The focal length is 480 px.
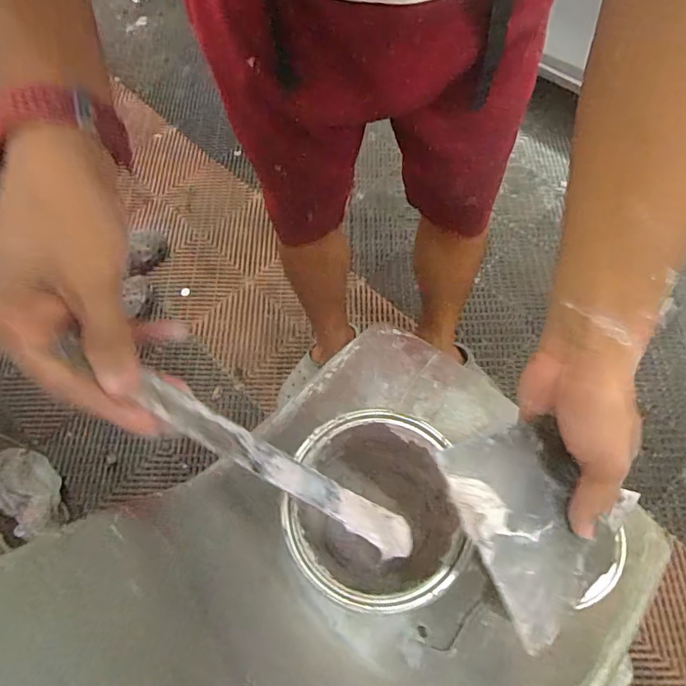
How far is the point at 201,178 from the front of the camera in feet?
4.46

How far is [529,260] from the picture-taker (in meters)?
1.26

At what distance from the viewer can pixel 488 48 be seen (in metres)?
0.50

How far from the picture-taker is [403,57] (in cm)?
51.2

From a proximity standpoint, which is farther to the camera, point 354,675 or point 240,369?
point 240,369

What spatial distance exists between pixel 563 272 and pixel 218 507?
42.1cm

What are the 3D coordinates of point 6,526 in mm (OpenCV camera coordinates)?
(-793, 434, 1137)

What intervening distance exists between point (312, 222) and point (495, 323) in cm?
65.3

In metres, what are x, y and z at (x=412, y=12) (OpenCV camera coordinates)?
(0.069, -0.328, 0.478)

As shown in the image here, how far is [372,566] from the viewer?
1.835 feet

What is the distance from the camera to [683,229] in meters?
0.28

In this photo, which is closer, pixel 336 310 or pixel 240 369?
pixel 336 310

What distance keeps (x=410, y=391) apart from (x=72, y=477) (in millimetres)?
761

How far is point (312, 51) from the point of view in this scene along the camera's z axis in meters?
0.50

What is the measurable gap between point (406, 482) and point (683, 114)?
1.502ft

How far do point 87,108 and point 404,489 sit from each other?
19.63 inches

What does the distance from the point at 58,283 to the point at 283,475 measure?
0.578 feet

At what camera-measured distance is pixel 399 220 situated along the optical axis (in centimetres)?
132.1

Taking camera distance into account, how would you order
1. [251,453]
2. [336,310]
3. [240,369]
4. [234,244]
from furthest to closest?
[234,244]
[240,369]
[336,310]
[251,453]

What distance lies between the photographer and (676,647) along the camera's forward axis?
87.1cm

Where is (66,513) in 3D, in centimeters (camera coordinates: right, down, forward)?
(-65.9, 40.6, 114.6)

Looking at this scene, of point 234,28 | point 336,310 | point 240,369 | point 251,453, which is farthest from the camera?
point 240,369

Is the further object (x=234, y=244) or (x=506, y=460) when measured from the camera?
(x=234, y=244)
